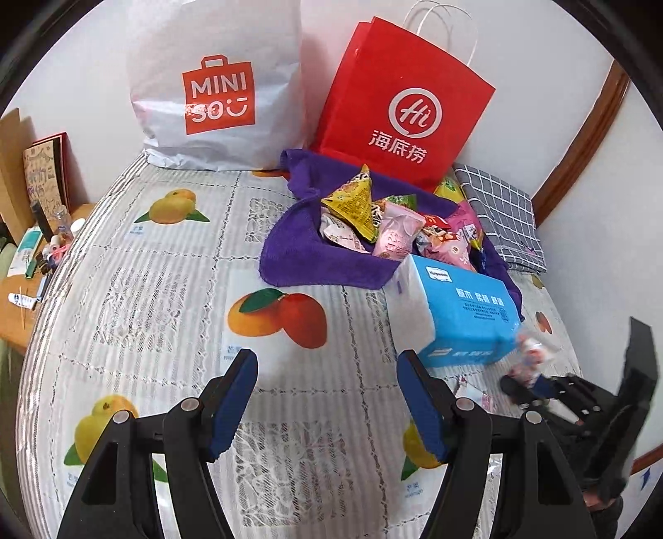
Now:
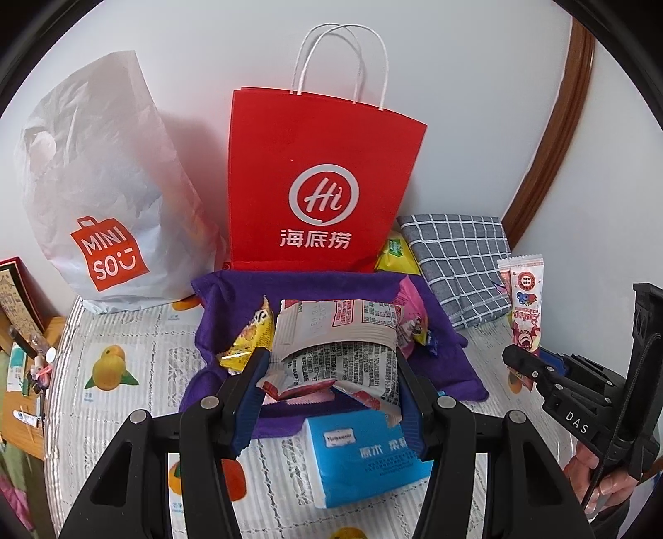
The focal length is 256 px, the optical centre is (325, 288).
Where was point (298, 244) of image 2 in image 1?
[384, 147]
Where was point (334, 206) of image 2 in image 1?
[421, 123]
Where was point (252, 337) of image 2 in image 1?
[353, 189]
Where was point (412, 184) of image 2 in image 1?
[467, 141]
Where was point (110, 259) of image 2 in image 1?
[216, 104]
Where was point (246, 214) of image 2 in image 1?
[352, 107]
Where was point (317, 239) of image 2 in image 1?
[400, 147]
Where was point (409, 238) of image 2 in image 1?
[461, 180]
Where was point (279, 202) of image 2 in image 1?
[381, 106]
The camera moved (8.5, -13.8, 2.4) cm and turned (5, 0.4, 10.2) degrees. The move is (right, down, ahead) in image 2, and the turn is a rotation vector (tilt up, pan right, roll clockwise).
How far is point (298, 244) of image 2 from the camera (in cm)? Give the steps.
In image 1: (384, 147)
Lens distortion: too large to triangulate
Depth by eye ≈ 33.3 cm
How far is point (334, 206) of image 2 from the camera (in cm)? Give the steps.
In image 1: (421, 123)
Lens distortion: too large to triangulate
Depth by eye ≈ 30.0 cm
